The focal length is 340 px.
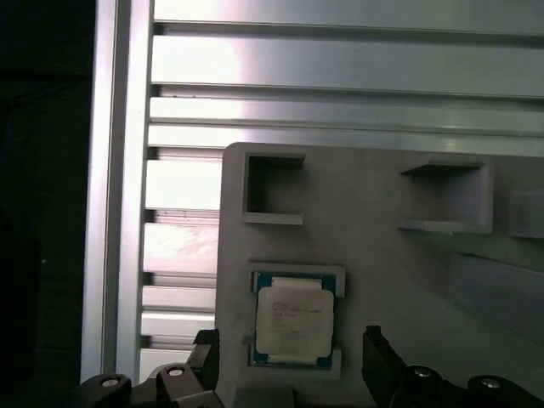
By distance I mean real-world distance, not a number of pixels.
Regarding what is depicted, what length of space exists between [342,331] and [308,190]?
0.289 feet

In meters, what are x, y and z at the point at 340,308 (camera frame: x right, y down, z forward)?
(0.043, 0.061, 0.205)

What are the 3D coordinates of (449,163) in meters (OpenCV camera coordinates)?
(0.090, -0.022, 0.168)

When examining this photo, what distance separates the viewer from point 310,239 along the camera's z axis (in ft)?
0.673

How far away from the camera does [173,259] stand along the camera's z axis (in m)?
0.214

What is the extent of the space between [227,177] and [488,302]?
0.158m

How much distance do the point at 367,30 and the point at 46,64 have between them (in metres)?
1.185

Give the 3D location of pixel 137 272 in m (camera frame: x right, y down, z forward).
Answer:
(-0.085, 0.041, 0.214)

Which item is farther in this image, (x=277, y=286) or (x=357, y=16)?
(x=357, y=16)

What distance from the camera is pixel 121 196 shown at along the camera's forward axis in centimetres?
21.5

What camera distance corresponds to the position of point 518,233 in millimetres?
199

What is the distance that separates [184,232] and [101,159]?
0.070m

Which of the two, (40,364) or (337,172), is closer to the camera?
(337,172)

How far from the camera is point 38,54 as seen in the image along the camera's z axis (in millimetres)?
1050

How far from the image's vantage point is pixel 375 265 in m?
0.204

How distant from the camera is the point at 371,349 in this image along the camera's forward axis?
13.6cm

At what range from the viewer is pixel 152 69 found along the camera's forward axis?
0.215m

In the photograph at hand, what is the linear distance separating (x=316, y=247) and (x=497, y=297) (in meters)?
0.095

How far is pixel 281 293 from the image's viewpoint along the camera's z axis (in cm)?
19.1

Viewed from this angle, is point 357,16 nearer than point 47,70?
Yes

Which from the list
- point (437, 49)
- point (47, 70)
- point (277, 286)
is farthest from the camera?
point (47, 70)

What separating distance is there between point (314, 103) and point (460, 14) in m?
0.109

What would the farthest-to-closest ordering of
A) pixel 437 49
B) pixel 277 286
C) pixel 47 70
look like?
1. pixel 47 70
2. pixel 437 49
3. pixel 277 286
